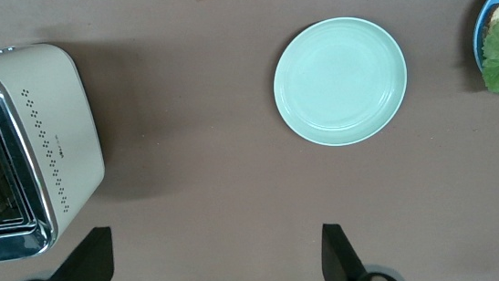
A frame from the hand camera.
Which way along the image's horizontal axis does the pale mint-green plate at (341, 73) need to go to meet the toaster? Reply with left or right.
Left.

To put the toaster at the pale mint-green plate at (341, 73), which way in the frame must it move? Answer with up or down.
Up.

